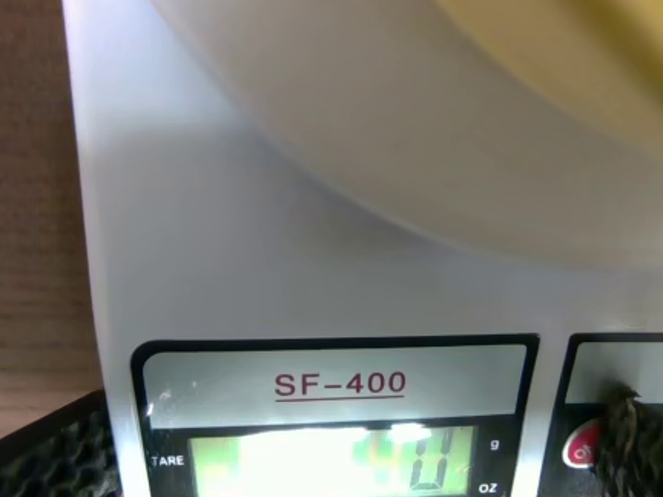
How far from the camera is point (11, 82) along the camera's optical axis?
9.4 centimetres

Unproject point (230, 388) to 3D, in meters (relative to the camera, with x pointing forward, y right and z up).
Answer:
(0.085, -0.017, -0.023)

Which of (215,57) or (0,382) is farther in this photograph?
(0,382)

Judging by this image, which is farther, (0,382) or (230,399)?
(0,382)

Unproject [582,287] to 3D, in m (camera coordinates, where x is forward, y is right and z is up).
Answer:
(0.080, 0.042, -0.007)

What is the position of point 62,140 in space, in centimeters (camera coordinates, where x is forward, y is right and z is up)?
(9.6, -4.9, 2.0)

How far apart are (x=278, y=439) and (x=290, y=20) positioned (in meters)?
0.067

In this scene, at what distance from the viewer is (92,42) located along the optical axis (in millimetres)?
71

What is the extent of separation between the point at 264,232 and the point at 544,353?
52mm

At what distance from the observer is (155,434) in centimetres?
8.7

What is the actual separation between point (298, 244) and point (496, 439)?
5.2 centimetres

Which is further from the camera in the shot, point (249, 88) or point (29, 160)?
point (29, 160)

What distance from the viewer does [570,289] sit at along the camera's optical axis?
0.080 metres

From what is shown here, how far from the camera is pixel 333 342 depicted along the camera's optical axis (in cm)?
8.2

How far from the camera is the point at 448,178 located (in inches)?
2.63

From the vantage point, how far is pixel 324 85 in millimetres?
63

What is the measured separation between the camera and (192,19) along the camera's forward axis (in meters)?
0.064

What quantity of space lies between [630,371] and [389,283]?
48mm

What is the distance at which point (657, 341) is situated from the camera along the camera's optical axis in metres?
0.083

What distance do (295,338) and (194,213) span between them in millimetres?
25

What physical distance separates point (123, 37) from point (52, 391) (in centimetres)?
7.5
